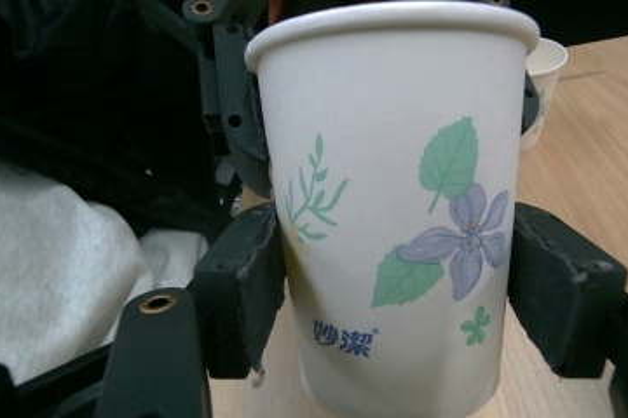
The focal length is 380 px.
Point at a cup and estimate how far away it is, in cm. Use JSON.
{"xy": [389, 77], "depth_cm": 6.4}
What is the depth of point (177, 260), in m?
0.310
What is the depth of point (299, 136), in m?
0.073
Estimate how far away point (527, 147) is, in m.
0.342
